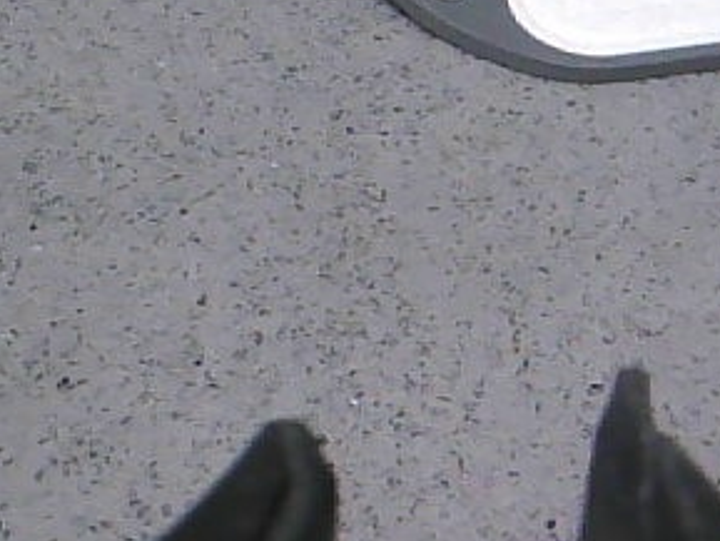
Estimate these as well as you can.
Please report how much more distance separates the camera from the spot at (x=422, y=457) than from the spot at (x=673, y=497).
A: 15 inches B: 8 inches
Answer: B
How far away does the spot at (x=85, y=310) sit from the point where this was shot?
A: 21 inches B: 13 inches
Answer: B
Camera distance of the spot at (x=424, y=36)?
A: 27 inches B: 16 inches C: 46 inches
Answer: B
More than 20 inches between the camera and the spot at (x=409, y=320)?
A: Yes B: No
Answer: B
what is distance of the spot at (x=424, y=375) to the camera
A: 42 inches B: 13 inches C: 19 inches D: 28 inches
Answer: B
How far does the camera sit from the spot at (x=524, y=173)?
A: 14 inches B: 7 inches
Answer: A
